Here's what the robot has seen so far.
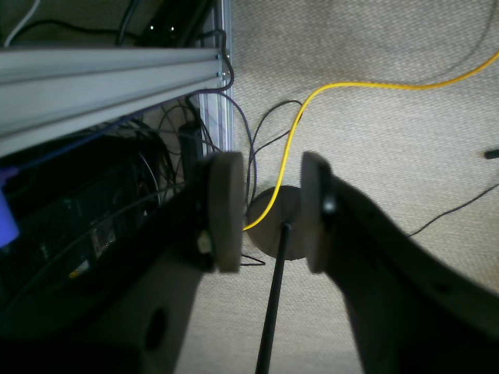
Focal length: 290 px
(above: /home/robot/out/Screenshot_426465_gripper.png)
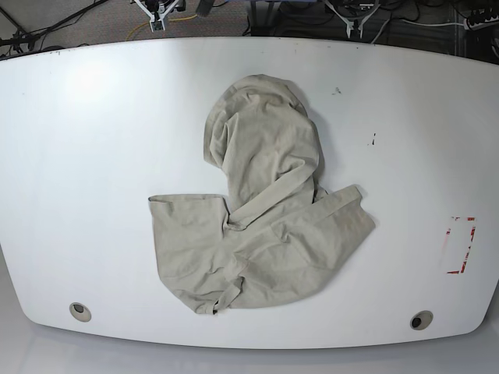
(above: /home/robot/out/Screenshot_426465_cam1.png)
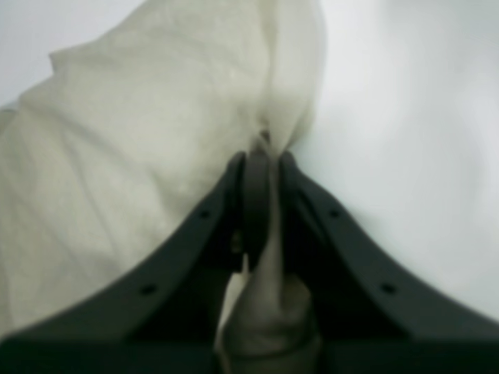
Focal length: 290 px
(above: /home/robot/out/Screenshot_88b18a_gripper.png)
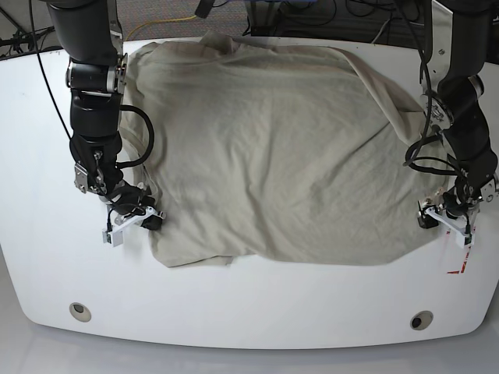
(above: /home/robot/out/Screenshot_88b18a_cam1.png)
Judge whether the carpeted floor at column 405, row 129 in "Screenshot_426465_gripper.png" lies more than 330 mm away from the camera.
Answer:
yes
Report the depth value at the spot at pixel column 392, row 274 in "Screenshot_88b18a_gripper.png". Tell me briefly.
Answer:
I'd say 60 mm.
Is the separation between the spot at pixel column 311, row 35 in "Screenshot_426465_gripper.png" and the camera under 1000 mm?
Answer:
yes
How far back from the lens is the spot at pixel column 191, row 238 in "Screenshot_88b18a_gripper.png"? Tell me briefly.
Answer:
Roughly 76 mm from the viewpoint.
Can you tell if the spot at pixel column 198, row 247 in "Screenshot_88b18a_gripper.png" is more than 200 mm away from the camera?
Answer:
no
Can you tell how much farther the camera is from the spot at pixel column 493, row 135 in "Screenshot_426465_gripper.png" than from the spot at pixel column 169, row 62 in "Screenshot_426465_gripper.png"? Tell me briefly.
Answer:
Looks like 184 mm.
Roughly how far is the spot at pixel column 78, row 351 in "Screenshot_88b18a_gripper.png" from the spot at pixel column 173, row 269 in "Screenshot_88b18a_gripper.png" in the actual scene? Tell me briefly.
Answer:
Roughly 25 mm in a straight line.
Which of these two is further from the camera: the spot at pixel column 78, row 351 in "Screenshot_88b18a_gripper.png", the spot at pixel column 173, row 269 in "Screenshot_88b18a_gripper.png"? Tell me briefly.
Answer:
the spot at pixel column 173, row 269 in "Screenshot_88b18a_gripper.png"
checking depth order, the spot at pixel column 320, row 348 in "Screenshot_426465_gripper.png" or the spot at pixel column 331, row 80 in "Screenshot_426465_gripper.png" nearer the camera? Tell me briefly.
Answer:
It's the spot at pixel column 331, row 80 in "Screenshot_426465_gripper.png".
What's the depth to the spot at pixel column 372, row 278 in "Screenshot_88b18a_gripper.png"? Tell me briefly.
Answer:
The depth is 59 mm.
